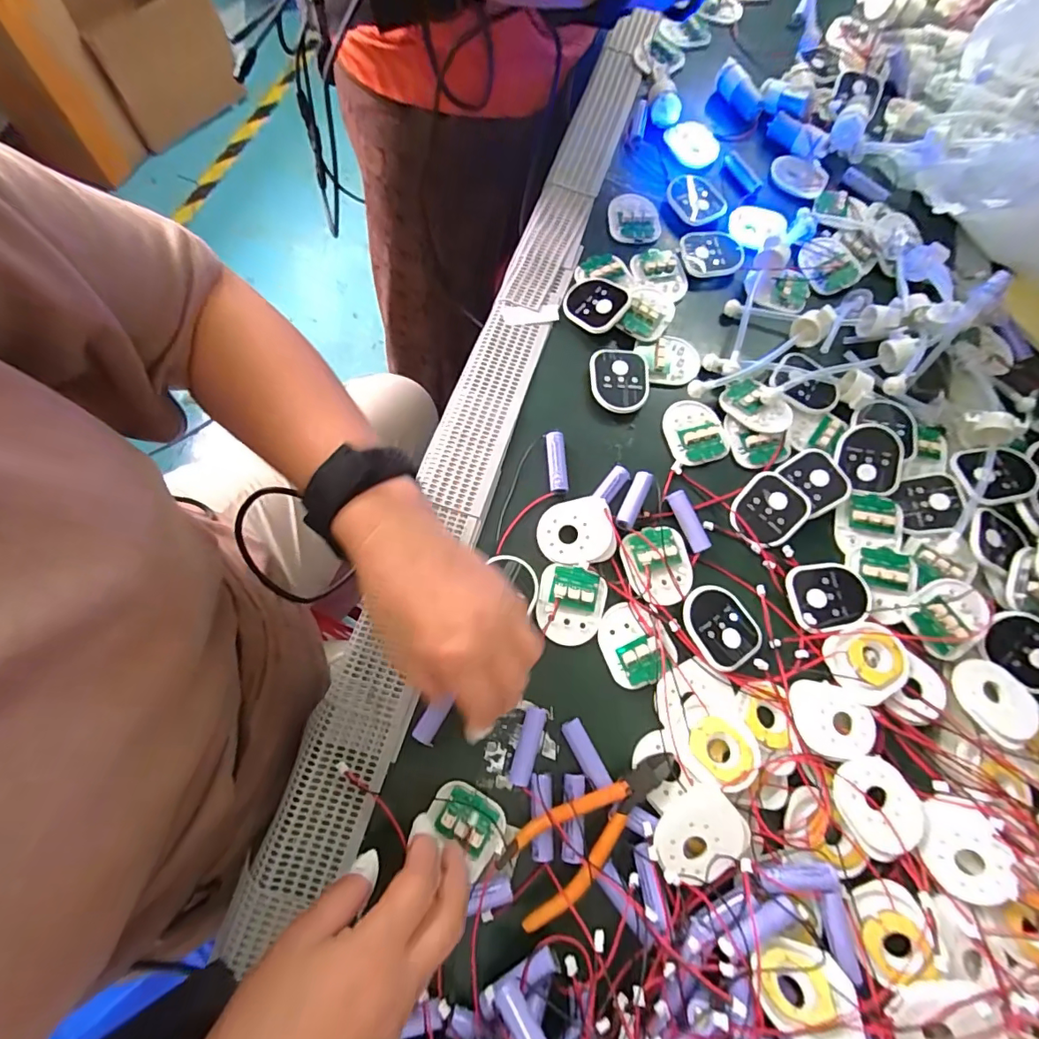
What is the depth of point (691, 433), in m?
0.41
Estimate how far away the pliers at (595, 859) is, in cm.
31.7
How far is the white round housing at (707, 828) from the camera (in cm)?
31.1
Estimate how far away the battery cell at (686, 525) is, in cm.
39.0
